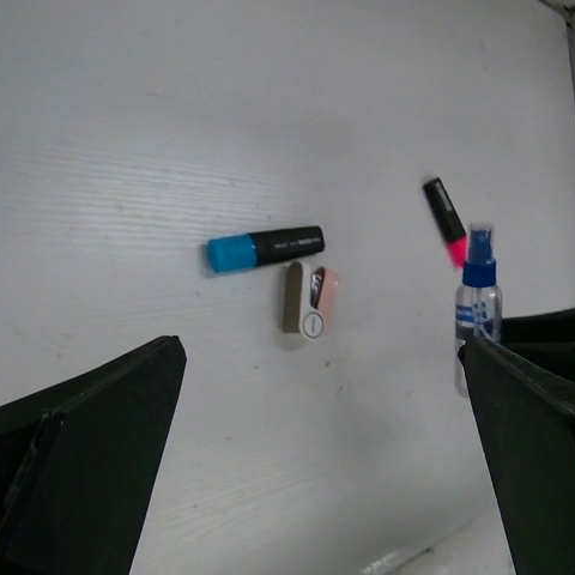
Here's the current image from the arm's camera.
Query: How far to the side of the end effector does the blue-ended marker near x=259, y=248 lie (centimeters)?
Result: left: 5.6
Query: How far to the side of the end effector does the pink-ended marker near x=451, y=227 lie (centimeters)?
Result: right: 12.8
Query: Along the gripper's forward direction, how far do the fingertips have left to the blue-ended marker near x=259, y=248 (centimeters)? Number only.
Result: 17.3
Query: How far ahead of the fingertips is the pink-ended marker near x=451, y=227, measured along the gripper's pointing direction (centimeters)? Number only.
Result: 30.2
